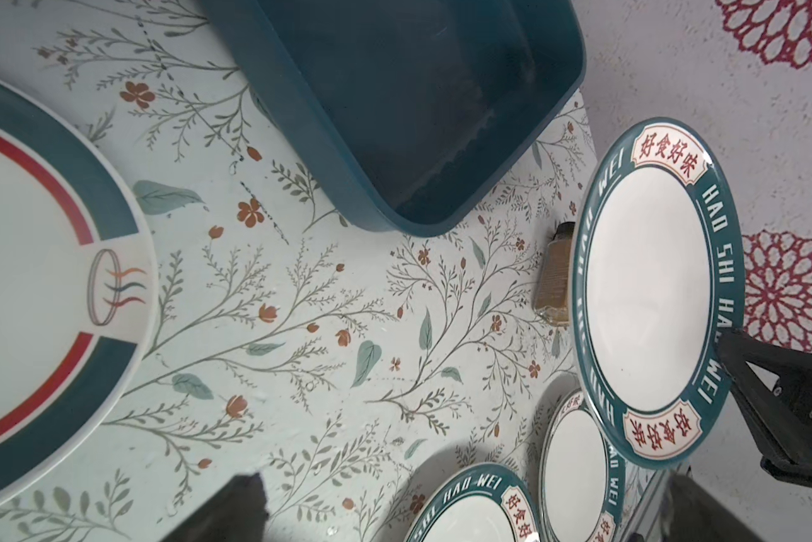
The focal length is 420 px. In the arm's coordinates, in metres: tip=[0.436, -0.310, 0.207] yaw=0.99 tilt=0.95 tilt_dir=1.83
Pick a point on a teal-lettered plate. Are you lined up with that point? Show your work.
Teal-lettered plate: pixel (658, 258)
Where the gripper would land if it went straight down: (206, 407)
Gap right in the picture: about 0.185 m
Gap up in the picture: about 0.079 m
Picture right, in the arm's axes = (cos(yaw), sin(yaw)) = (cos(0.99), sin(0.99)) = (0.549, 0.836)
Picture up, in the arm's axes = (-sin(yaw), cos(yaw)) = (-0.836, 0.549)
Move = gap right * picture right + gap up * picture up = 0.185 * (0.549, 0.836) + 0.079 * (-0.836, 0.549) = (0.036, 0.198) m
New position = tip + move = (0.436, -0.310) + (0.036, 0.198) = (0.472, -0.112) m
Length of the move = sqrt(0.036^2 + 0.198^2) = 0.201 m
Lined up (within 0.02 m)? 0.201 >= 0.02, so no
